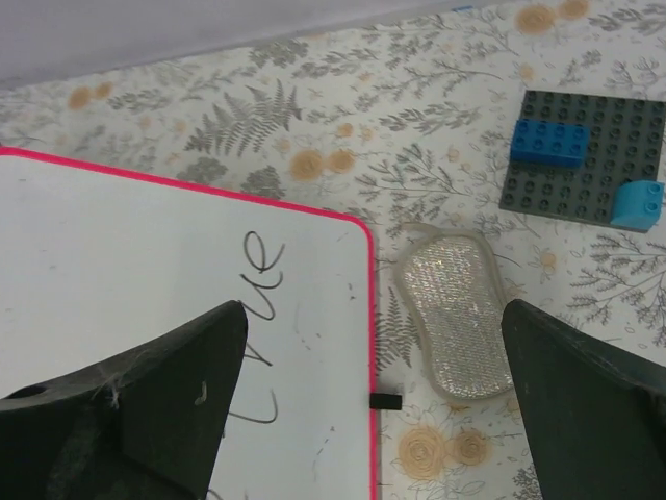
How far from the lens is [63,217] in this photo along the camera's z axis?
1.038 ft

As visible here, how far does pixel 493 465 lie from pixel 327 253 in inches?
8.85

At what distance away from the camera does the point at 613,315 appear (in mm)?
355

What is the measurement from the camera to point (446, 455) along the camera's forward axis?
1.214ft

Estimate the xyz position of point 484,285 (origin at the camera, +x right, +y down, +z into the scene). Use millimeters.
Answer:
(138, 33, 399)

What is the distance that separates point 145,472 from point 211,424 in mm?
34

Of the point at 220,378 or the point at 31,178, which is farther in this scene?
the point at 31,178

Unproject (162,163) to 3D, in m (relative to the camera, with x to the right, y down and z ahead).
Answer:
(-0.209, -0.108, 0.579)

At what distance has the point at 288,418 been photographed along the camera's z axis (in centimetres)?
34.6

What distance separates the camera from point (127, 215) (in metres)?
0.34

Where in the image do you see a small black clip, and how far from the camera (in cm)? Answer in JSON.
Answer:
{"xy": [385, 401], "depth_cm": 37.7}

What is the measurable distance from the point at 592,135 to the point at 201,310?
37.2 centimetres

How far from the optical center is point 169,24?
0.59 metres

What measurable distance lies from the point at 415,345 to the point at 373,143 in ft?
0.72

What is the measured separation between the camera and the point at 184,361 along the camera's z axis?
0.347 feet

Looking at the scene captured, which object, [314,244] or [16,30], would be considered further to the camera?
[16,30]

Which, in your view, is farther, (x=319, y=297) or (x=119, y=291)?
(x=319, y=297)

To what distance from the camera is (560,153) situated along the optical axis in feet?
1.25
